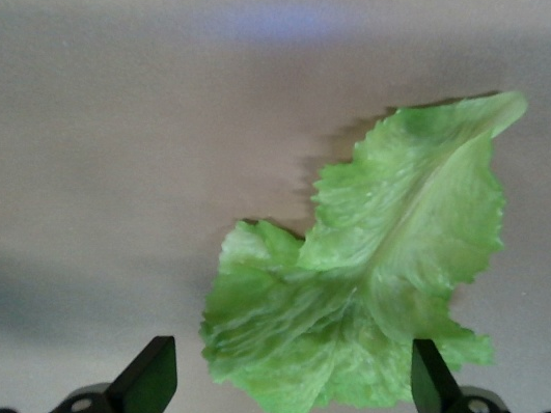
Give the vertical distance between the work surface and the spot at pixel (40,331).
roughly 0.0 centimetres
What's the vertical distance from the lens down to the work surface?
roughly 13.2 centimetres
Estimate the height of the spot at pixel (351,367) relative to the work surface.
roughly 2.2 centimetres
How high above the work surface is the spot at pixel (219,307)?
roughly 1.6 centimetres
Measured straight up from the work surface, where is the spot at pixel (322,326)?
roughly 1.8 centimetres
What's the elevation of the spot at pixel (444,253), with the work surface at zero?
roughly 1.6 centimetres
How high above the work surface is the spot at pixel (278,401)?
roughly 2.9 centimetres
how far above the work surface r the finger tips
roughly 1.8 centimetres
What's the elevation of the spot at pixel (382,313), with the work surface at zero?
roughly 1.9 centimetres
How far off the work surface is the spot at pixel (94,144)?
roughly 0.0 centimetres
